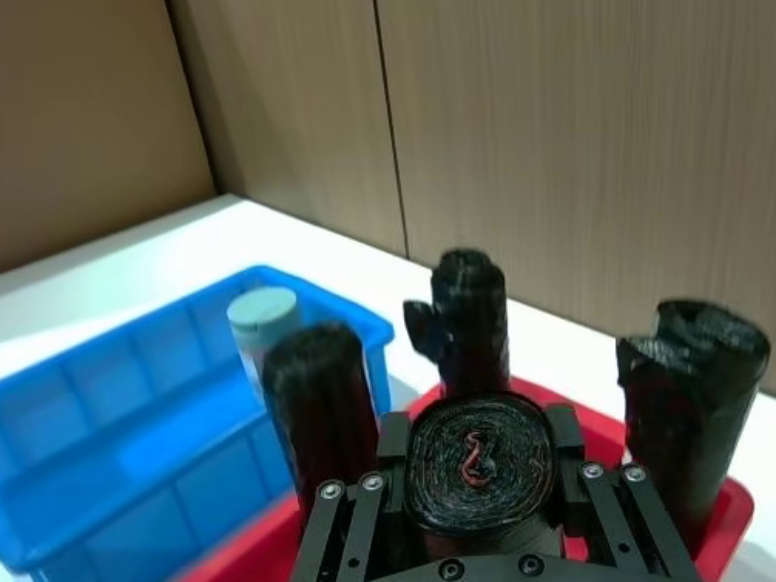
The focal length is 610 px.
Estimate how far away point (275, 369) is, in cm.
23.7
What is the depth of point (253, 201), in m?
0.87
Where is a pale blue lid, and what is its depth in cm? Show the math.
Pixel: (261, 317)
Opposite edges: (232, 328), (297, 309)
Apparent span = √((297 - 232)² + (328 - 309)²) = 68 px
Real span ≈ 4.6 cm
Distance from the camera = focal length × real span / apparent span = 610 × 4.6 / 68 = 41.3 cm
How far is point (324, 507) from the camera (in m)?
0.13
